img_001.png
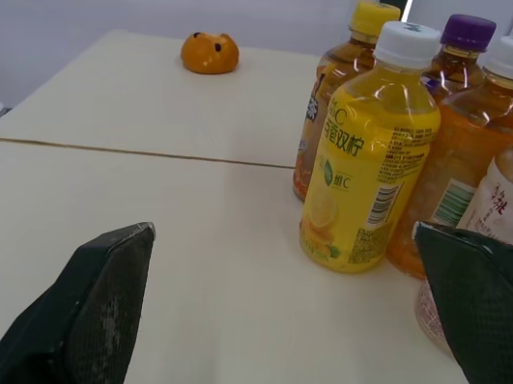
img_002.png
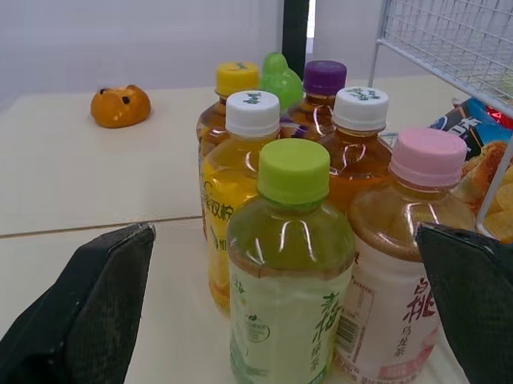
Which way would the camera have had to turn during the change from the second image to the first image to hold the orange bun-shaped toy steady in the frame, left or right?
right
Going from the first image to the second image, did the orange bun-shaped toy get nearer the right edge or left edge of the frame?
left edge
